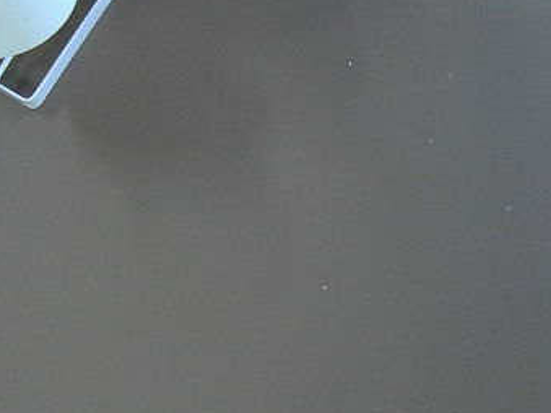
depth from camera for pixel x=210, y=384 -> 425 millimeters.
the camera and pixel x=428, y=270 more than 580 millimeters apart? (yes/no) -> No.
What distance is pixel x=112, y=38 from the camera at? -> 464 millimeters.
